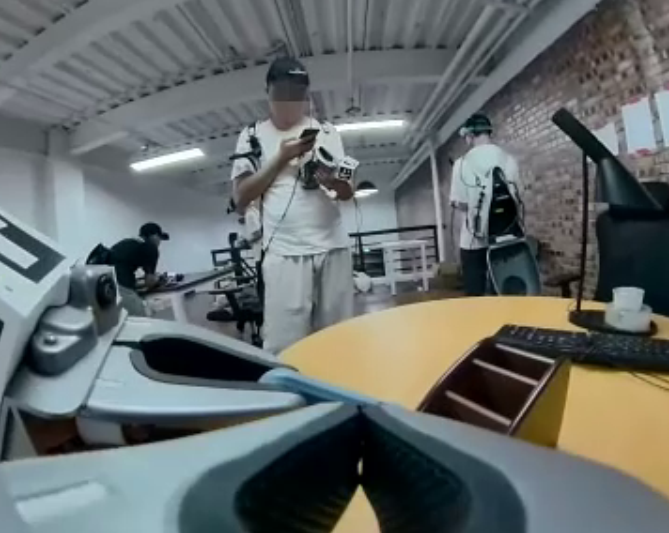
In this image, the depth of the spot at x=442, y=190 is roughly 4316 mm.
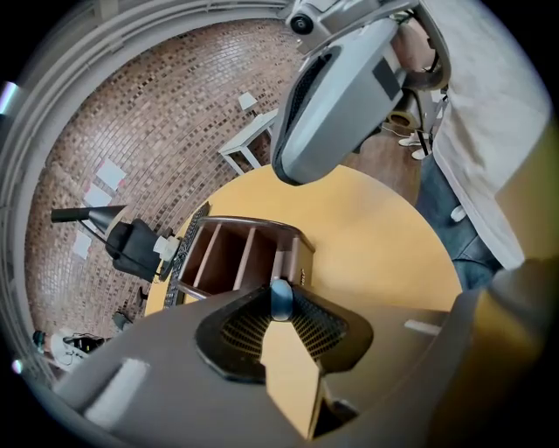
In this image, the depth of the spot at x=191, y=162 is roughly 1247 mm.
